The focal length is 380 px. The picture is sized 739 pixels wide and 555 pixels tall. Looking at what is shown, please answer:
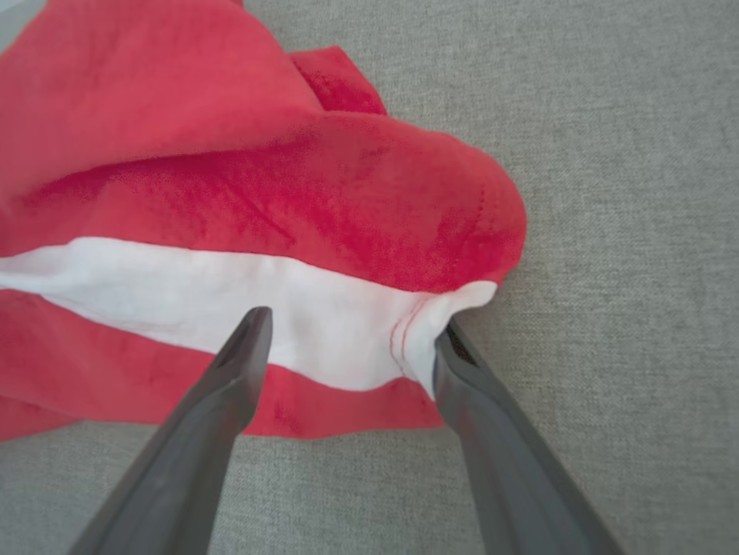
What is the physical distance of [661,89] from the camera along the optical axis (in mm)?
129

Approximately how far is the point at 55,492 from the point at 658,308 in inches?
9.41

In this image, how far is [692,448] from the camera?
0.326ft

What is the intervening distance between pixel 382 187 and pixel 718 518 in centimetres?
12.7

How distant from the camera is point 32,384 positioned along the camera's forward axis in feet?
0.456

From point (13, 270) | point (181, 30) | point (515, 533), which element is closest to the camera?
point (515, 533)

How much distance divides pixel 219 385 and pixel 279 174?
63 millimetres

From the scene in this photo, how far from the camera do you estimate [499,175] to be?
0.370 feet

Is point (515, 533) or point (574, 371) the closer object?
point (515, 533)

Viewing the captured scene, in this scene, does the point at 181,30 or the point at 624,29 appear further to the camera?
the point at 624,29

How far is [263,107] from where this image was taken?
9.8 centimetres

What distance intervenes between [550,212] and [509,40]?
7.4cm

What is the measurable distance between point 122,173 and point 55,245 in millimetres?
41

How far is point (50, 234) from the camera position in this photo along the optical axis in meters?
0.129

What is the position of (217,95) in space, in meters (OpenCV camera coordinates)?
(-0.040, -0.048, 0.103)

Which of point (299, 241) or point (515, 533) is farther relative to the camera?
point (299, 241)

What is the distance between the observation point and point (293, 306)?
0.123 metres

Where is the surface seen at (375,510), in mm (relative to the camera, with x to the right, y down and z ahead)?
(2, 74, 116)

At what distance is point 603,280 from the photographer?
0.116 m

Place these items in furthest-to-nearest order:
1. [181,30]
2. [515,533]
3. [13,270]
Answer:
[13,270] → [181,30] → [515,533]

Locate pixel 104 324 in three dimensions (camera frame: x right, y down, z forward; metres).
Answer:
(-0.094, 0.016, 0.129)

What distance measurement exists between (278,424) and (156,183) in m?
0.086

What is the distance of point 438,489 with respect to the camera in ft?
0.370
